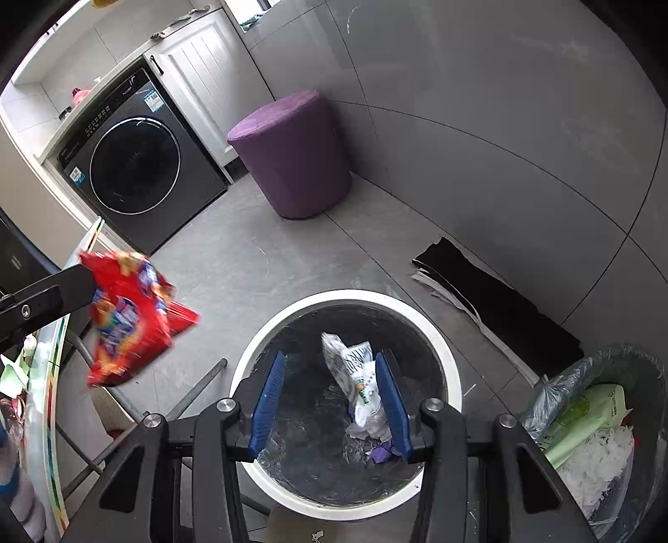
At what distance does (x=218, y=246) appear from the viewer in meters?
0.918

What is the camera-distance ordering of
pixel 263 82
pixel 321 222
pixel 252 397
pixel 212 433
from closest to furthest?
pixel 212 433, pixel 252 397, pixel 321 222, pixel 263 82

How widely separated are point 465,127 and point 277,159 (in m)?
0.485

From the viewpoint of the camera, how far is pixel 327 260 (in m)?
0.688

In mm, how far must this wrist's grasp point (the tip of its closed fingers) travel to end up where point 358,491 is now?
192

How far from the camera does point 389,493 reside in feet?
0.573

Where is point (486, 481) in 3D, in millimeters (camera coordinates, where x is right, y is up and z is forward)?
(49, -59, 52)

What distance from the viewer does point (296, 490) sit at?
0.664ft

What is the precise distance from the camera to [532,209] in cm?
30.3

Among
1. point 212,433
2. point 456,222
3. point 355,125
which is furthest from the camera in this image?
point 355,125

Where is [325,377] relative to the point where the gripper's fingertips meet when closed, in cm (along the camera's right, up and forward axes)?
(-0.8, -10.0, 26.4)

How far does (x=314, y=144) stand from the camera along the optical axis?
62.9 cm

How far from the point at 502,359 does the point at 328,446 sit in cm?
35.8

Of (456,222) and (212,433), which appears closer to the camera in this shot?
(212,433)

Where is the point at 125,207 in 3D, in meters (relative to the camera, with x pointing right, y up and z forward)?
(-0.994, 0.406, 0.904)

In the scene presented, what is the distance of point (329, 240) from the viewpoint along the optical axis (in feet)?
2.383

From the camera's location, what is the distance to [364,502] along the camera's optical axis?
0.176 m

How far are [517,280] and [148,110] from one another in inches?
56.11

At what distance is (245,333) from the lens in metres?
0.656

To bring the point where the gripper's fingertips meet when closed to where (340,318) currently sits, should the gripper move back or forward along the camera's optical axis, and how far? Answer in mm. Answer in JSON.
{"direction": "forward", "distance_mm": 188}

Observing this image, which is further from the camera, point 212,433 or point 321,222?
point 321,222

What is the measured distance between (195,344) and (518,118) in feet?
3.002

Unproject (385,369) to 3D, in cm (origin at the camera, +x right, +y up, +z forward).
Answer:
(2.3, -3.2, 10.2)

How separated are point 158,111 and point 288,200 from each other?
79.6 centimetres

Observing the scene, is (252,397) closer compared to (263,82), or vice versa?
(252,397)

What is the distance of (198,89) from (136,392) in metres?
1.282

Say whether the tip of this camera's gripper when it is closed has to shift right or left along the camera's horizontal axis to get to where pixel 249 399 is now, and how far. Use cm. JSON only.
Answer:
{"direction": "left", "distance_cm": 2.9}
